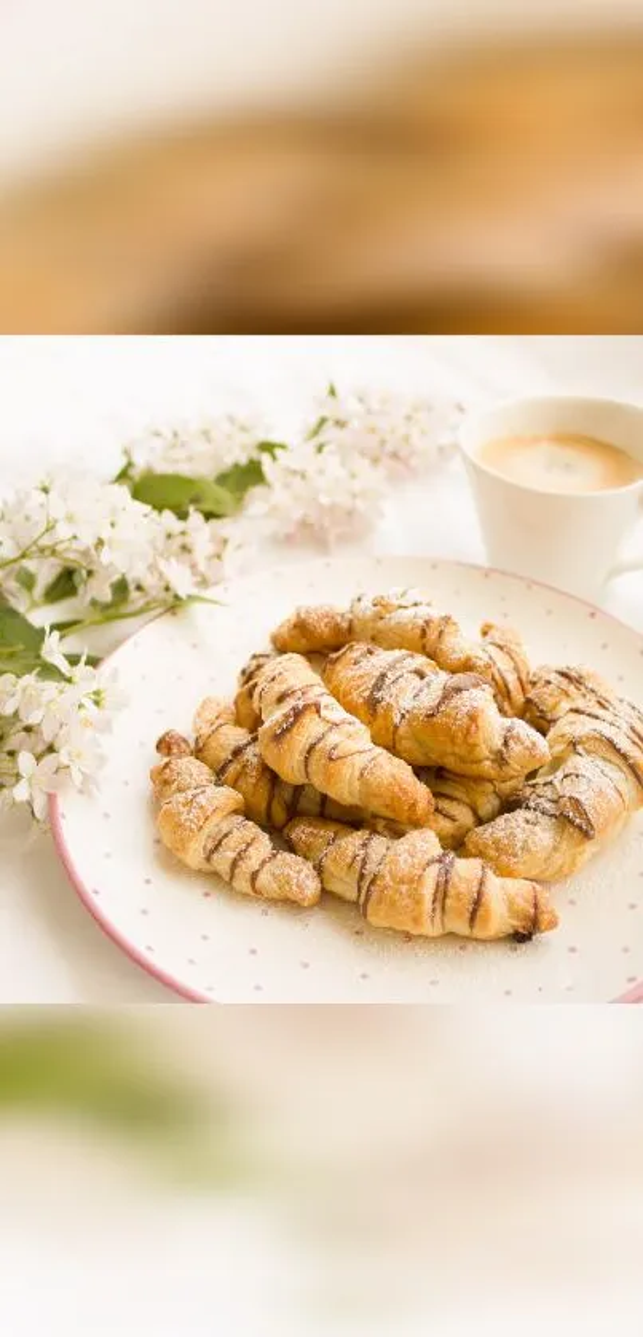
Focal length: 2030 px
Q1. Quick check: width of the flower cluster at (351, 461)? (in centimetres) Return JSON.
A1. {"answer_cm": 5.3}

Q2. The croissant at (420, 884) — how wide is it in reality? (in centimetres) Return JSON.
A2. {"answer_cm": 3.2}

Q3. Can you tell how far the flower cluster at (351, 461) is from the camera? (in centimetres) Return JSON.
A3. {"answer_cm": 85.5}

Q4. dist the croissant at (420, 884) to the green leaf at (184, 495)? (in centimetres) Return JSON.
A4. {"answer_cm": 26.0}

